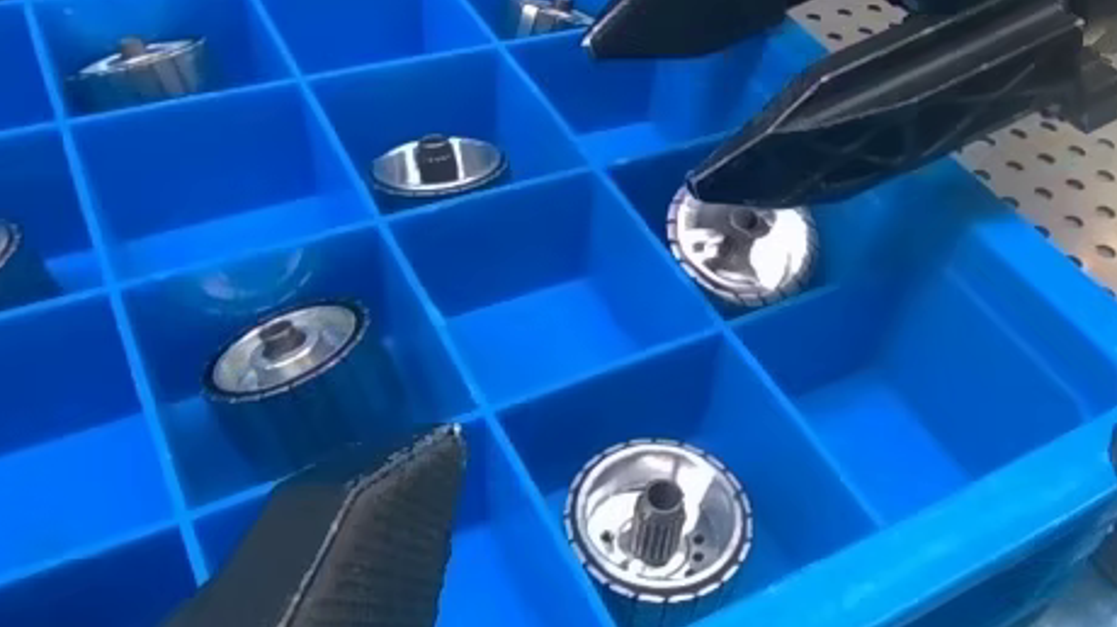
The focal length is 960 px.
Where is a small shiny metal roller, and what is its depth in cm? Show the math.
Location: (741, 246)
Endpoints: (668, 241), (812, 265)
Size in the image = sqrt((812 - 668)^2 + (265 - 241)^2) = 146 px
Physical size ≈ 3.6 cm
Distance = focal length * physical size / size in the image = 960 * 3.6 / 146 = 23.7 cm
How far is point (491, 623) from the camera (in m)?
0.188
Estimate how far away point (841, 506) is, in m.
0.187
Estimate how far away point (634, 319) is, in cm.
23.6
